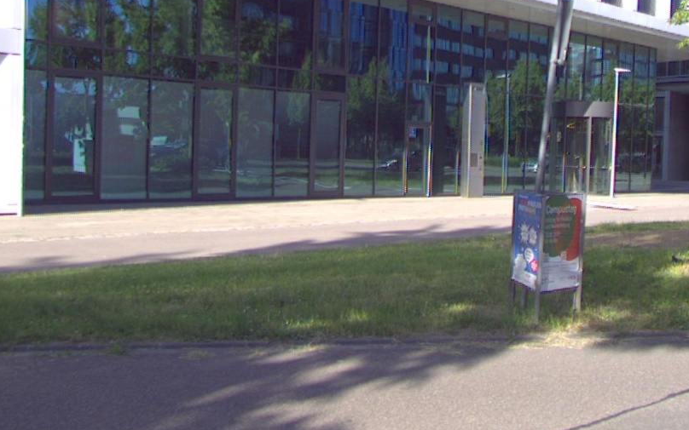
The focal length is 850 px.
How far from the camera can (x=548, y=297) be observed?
8.98m

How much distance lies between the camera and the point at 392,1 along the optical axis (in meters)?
28.5

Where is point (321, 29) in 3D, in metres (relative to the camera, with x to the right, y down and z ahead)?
(-0.70, -5.30, 24.76)

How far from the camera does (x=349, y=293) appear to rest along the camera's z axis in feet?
30.9

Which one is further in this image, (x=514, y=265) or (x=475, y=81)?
(x=475, y=81)

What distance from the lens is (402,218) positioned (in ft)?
65.5

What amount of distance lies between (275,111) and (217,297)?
1542 cm

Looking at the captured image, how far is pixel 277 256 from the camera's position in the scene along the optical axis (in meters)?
13.0

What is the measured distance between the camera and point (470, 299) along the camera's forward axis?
8.97m

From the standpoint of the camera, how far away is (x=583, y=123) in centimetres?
3458

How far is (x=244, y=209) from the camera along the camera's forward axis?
66.7 feet

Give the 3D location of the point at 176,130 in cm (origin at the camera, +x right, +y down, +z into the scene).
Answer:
(-437, -211, 2165)

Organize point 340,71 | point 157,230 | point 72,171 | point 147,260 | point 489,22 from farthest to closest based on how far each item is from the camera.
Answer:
point 72,171 > point 489,22 > point 340,71 > point 157,230 > point 147,260

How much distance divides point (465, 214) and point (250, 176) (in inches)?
816

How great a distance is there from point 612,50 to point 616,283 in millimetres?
28356

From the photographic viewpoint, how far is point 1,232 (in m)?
14.6

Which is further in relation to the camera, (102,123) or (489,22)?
(489,22)

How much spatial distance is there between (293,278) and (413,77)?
730 inches

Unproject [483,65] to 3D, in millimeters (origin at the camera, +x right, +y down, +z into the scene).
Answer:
(4936, -5127, 29946)

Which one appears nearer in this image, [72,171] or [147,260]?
[147,260]

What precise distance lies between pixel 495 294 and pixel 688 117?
6574 cm

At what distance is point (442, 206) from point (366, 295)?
589 inches

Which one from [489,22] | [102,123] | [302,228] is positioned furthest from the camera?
[489,22]
